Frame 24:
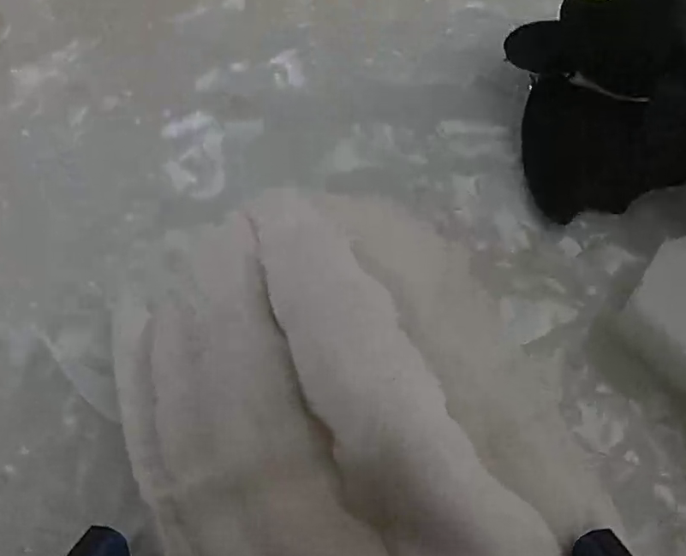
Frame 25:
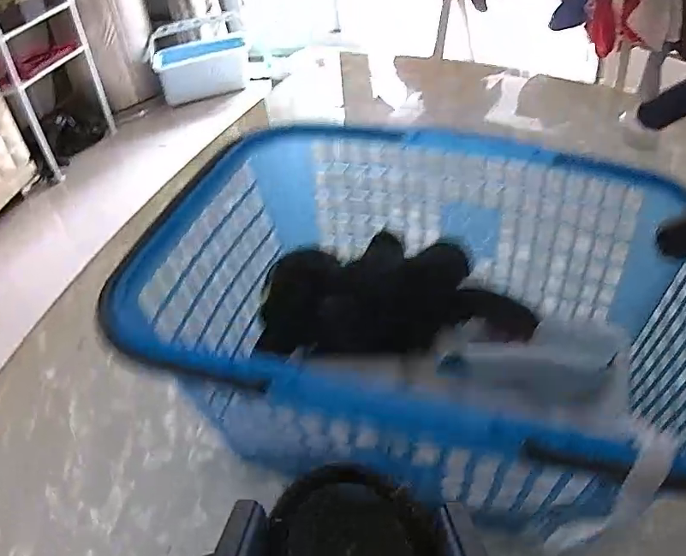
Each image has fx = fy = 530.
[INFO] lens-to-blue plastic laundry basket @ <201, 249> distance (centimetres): 26.3
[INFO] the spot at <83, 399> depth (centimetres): 33.8
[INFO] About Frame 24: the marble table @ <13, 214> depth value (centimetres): 14.8
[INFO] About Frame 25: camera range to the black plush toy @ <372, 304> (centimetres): 26.9
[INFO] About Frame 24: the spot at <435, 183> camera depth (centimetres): 15.5
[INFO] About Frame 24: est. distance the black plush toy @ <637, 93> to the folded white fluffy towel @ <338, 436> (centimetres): 14.9
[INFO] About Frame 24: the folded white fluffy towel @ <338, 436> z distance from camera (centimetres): 10.3
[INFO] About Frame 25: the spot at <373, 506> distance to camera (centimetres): 11.7
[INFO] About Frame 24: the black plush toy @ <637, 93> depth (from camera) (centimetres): 15.2
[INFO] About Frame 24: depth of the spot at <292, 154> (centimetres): 15.9
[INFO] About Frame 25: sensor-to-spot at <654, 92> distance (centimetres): 80.2
